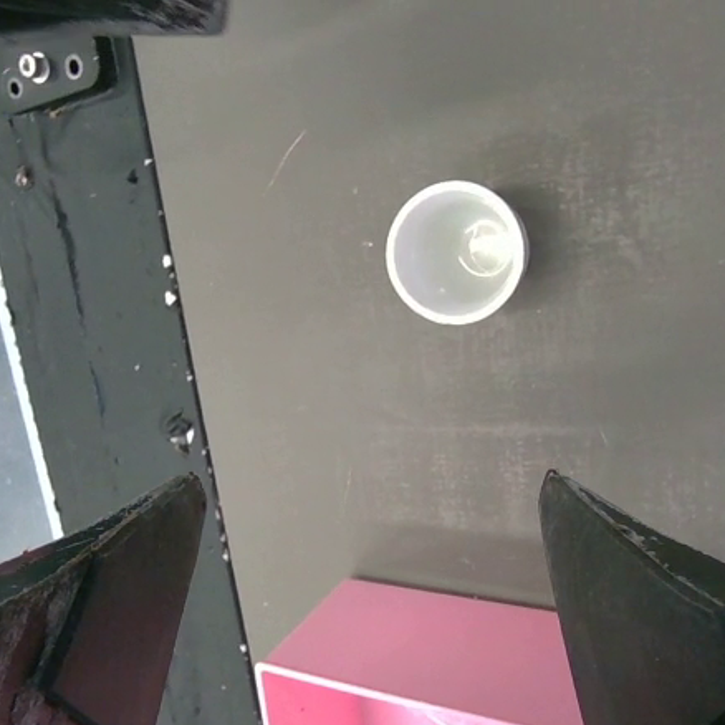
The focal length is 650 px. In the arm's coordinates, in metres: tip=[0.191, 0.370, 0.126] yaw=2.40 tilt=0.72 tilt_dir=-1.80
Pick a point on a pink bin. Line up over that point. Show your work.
Pink bin: pixel (404, 689)
Spot straight below the gripper: (492, 385)
Gap right in the image ~ -0.008 m
Gap up in the image ~ -0.093 m
Image right, in the arm's axes = (cos(yaw), sin(yaw)) = (cos(2.40), sin(2.40)) = (-0.737, 0.675)
Image up, in the arm's axes = (-sin(yaw), cos(yaw)) = (-0.675, -0.737)
Move = gap right * image right + gap up * image up = -0.008 * (-0.737, 0.675) + (-0.093) * (-0.675, -0.737) = (0.069, 0.063) m
Goal = tip + move = (0.191, 0.370) + (0.069, 0.063) = (0.260, 0.433) m
Length of the move = sqrt(0.069**2 + 0.063**2) = 0.093 m
Lined up before moving (within 0.02 m)? 0.093 >= 0.02, so no
